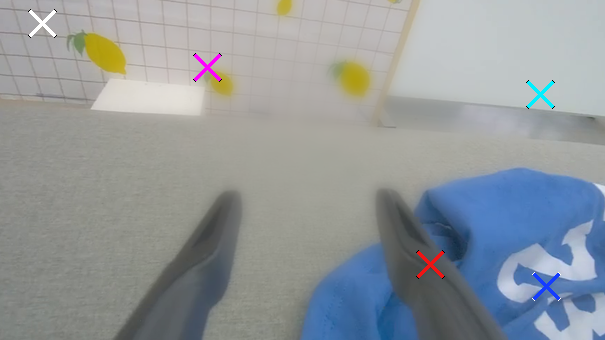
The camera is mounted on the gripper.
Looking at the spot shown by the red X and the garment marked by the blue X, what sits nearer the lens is the spot shown by the red X.
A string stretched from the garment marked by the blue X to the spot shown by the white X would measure 93 centimeters.
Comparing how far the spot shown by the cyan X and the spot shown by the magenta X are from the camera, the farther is the spot shown by the cyan X.
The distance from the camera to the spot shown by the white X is 68 centimeters.
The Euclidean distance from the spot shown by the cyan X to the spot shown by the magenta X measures 116 centimeters.
